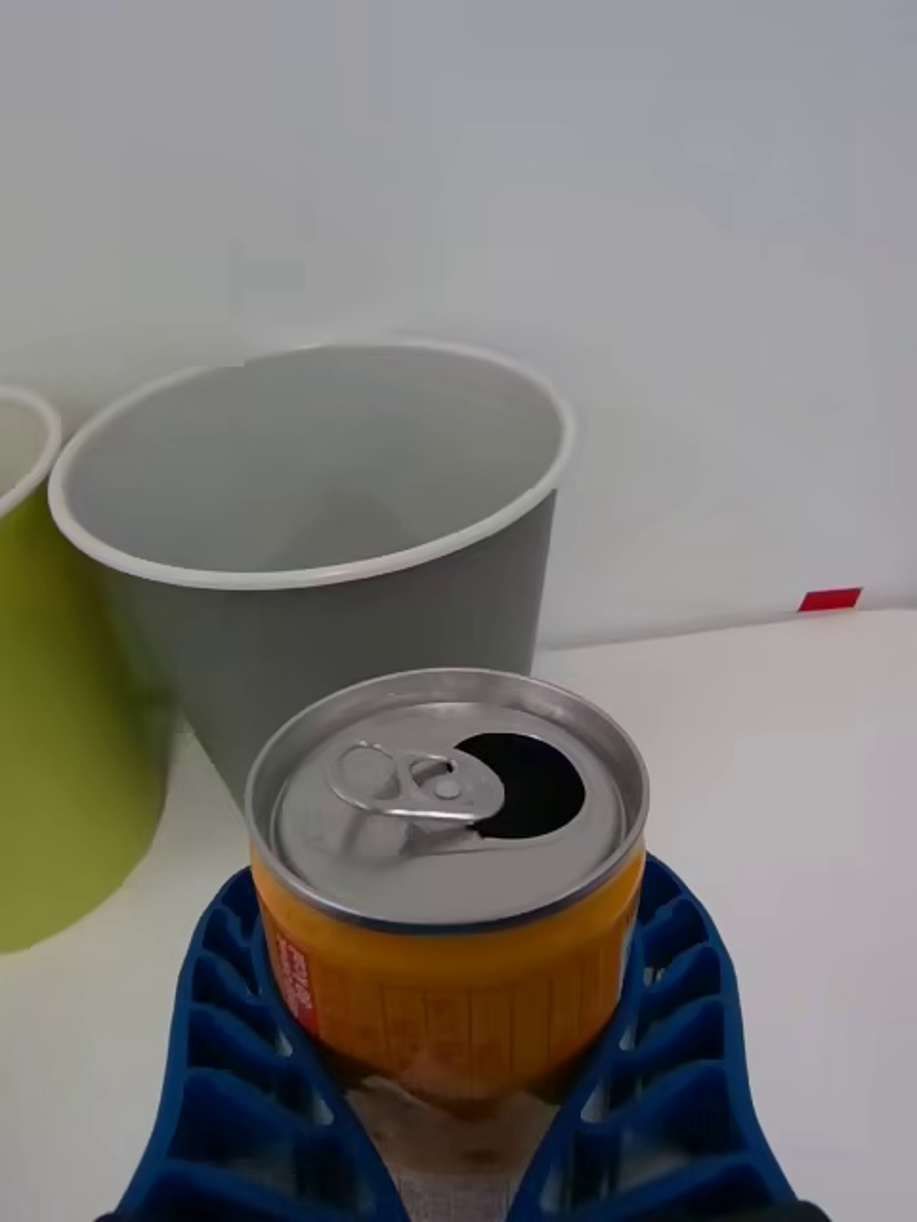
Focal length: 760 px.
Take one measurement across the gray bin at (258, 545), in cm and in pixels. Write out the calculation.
Physical size ≈ 18.1 cm
Edge pixels: (131, 621), (570, 423)
Size in pixels = √((570 - 131)² + (621 - 423)²) = 482 px
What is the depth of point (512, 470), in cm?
35.4
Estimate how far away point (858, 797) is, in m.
0.42
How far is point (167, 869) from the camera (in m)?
0.41
